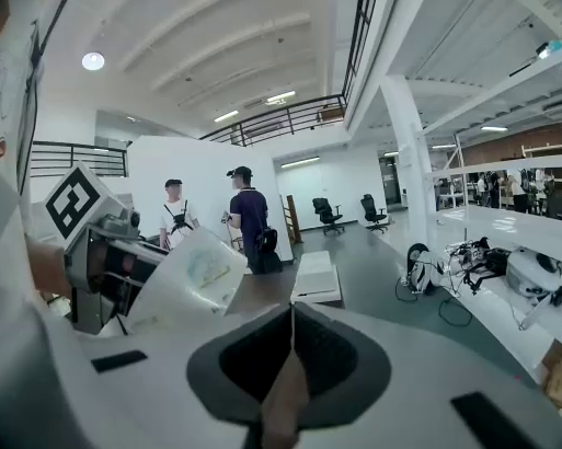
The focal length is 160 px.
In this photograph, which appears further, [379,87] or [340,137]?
[340,137]

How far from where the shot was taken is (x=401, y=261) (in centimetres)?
203.8

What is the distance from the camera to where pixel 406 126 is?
1352 mm

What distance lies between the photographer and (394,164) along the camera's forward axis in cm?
550.0

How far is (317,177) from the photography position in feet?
16.812

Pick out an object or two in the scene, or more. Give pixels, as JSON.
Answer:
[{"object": "roll", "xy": [188, 276]}]

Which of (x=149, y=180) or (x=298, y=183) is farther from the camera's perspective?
(x=298, y=183)

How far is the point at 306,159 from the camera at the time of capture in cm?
491.8

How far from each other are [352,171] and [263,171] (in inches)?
133.49

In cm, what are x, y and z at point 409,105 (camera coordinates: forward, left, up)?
(129.4, -140.9, 133.9)

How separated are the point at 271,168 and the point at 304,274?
100.96 inches

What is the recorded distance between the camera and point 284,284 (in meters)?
0.780

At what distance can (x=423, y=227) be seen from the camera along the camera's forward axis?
1.505 metres

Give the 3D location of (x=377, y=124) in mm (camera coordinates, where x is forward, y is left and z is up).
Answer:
(3116, -2204, 2341)

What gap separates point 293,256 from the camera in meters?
3.106

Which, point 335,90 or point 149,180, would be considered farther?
point 335,90

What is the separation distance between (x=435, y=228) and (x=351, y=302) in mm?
1295

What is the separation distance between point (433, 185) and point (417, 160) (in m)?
0.335
